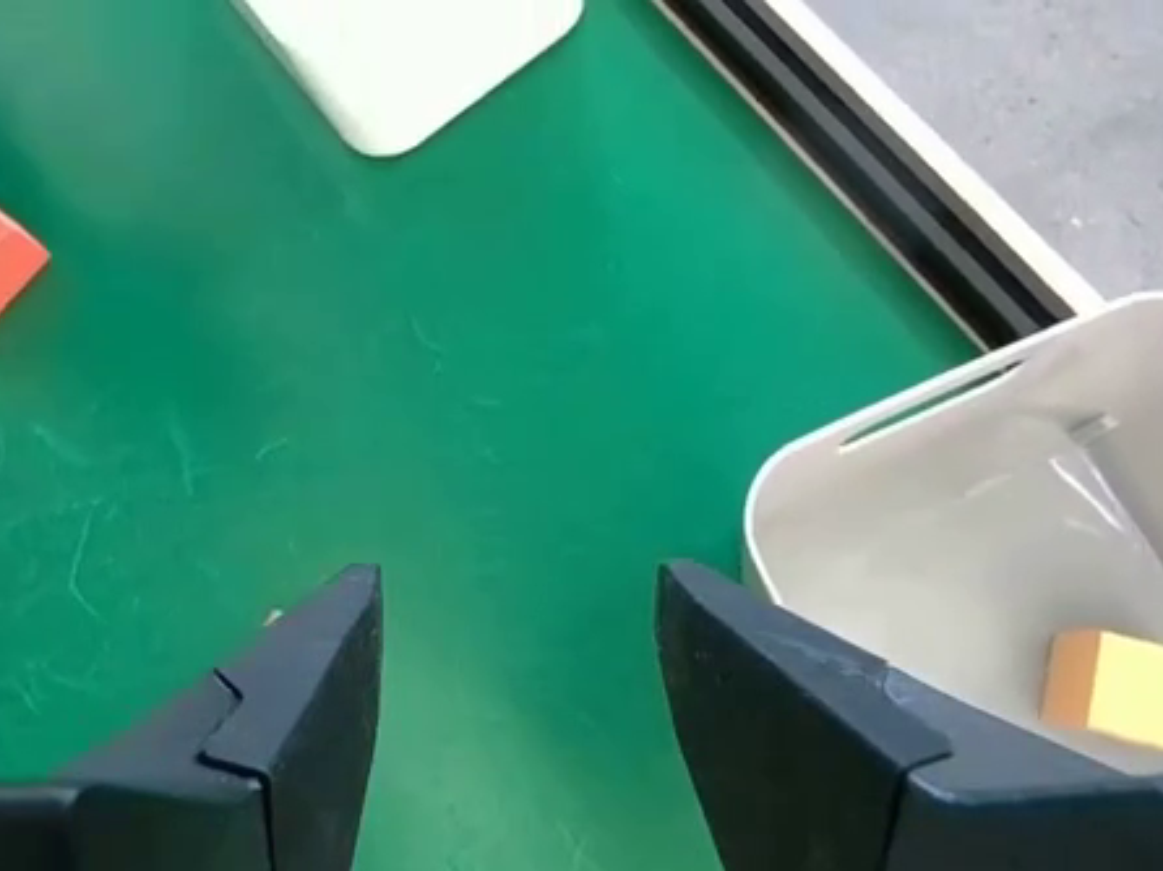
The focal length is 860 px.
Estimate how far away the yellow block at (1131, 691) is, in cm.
24.8
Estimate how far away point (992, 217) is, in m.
0.30
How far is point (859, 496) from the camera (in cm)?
29.3
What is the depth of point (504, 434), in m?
0.33
